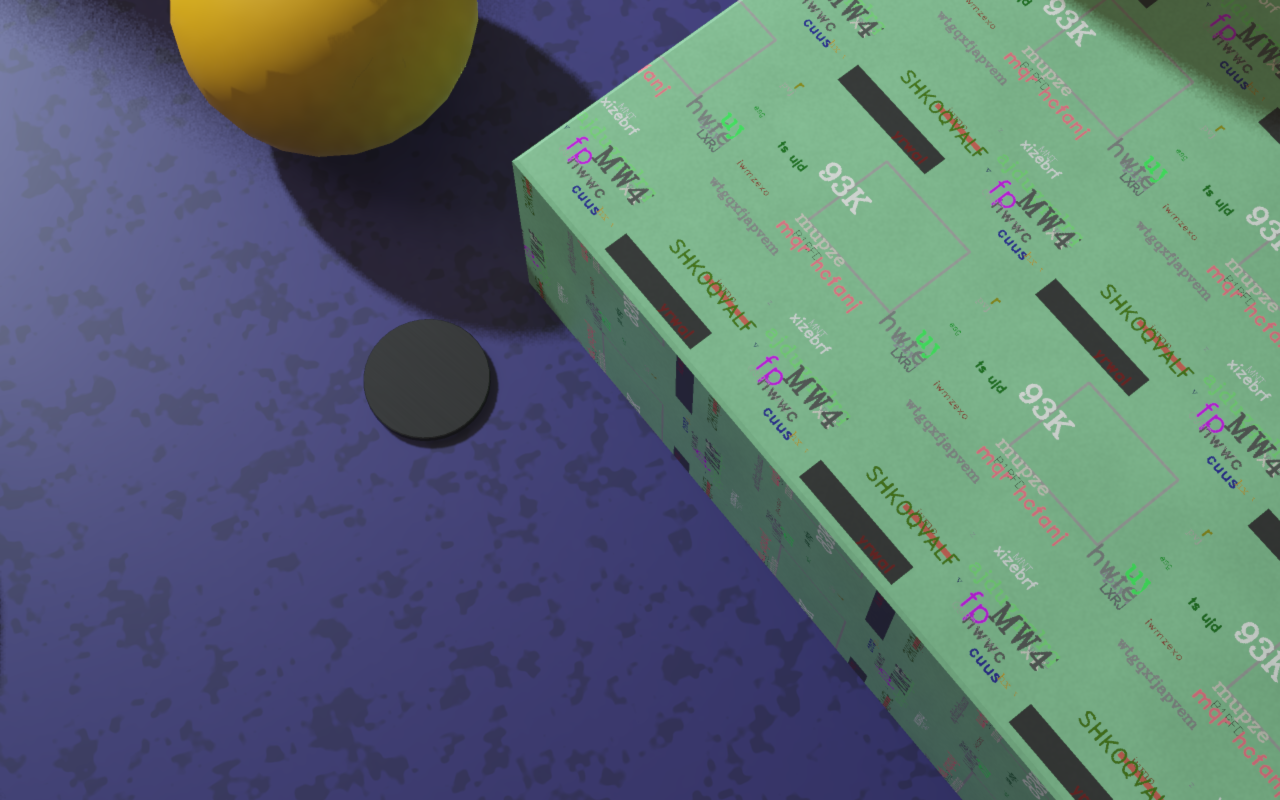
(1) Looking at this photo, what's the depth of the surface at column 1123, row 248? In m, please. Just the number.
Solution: 0.379
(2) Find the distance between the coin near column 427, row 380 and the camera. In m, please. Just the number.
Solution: 0.431
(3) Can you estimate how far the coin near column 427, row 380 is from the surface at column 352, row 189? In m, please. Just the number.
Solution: 0.046
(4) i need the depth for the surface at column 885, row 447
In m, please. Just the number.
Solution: 0.367
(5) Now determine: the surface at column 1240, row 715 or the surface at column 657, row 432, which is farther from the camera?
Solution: surface at column 657, row 432
